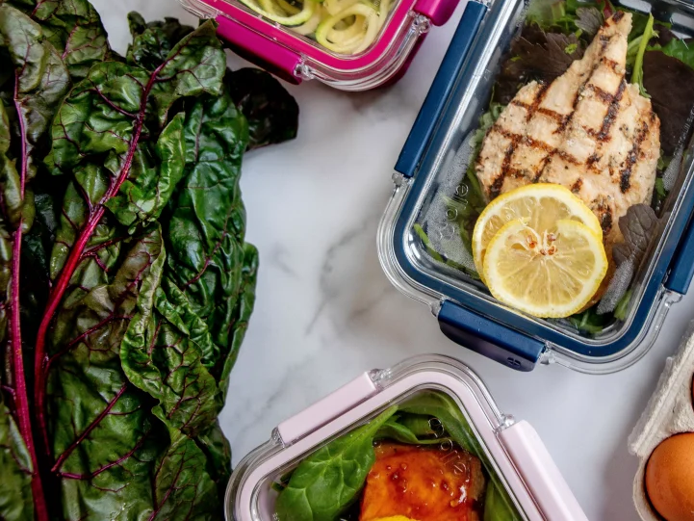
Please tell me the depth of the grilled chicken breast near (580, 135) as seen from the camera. 52.6cm
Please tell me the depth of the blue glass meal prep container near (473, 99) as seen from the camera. 54.1cm
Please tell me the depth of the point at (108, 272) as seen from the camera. 50.7cm
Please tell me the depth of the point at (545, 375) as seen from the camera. 55.4cm
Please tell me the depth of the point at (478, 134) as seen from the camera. 54.0cm
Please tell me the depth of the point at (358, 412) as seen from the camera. 51.1cm
